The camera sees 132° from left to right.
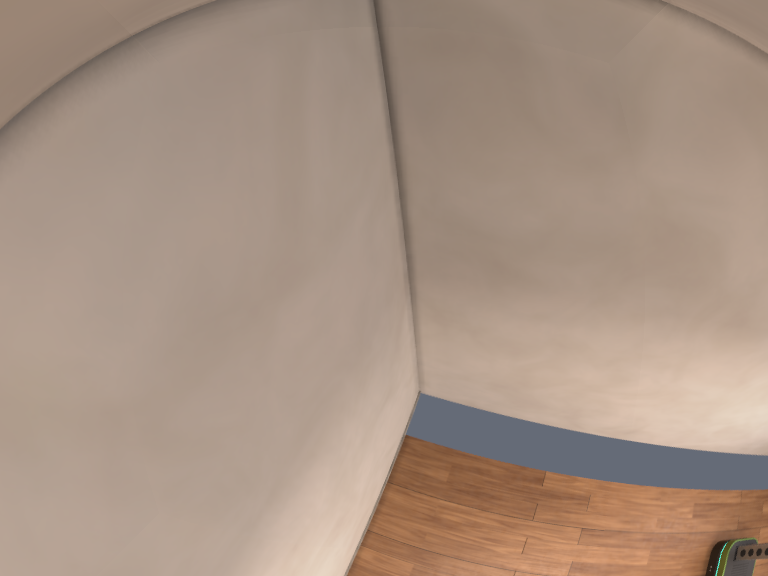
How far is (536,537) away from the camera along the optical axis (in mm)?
1672

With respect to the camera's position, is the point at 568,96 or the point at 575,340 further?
the point at 575,340

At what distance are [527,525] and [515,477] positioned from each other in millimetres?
380

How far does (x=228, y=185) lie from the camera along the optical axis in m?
0.373

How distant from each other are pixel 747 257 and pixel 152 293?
1.372 meters

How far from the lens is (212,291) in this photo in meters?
0.391

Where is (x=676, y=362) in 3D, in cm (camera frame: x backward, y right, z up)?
(-105.2, 130.4, -33.2)

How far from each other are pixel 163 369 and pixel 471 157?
31.56 inches

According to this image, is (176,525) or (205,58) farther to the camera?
(176,525)

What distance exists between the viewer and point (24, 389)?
0.522 feet

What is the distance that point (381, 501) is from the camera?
200.2 cm

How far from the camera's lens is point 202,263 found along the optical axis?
0.365 meters

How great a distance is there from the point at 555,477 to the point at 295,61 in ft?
8.697

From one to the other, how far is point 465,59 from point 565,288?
0.798 m

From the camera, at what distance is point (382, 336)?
1.167 m

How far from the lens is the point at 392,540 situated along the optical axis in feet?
5.971

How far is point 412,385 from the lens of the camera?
2066 millimetres

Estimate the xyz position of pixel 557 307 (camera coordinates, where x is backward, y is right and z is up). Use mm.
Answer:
(-1118, 643, -72)

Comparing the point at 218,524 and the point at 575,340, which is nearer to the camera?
the point at 218,524

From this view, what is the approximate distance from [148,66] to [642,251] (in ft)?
3.733

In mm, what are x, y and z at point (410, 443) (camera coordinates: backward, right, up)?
(-2238, 193, -1132)

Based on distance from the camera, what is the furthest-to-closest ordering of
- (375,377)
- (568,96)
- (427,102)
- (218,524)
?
(375,377) > (427,102) > (568,96) > (218,524)

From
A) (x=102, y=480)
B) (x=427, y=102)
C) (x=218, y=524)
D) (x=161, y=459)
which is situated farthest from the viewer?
(x=427, y=102)
